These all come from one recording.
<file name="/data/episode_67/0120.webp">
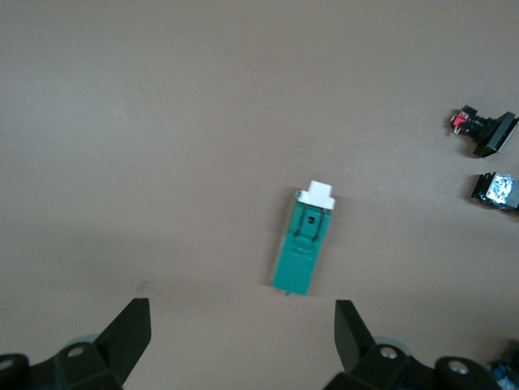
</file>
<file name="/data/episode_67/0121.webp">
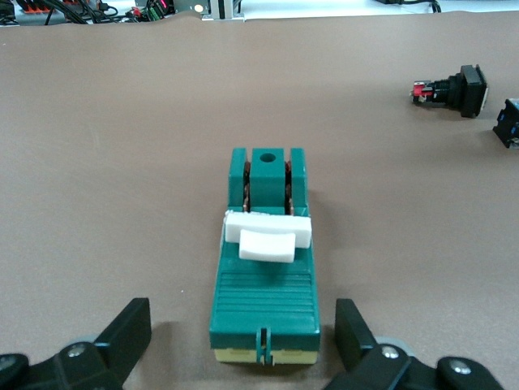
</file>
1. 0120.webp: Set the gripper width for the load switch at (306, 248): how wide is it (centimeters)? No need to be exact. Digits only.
4
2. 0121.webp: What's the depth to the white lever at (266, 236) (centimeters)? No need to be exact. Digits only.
14
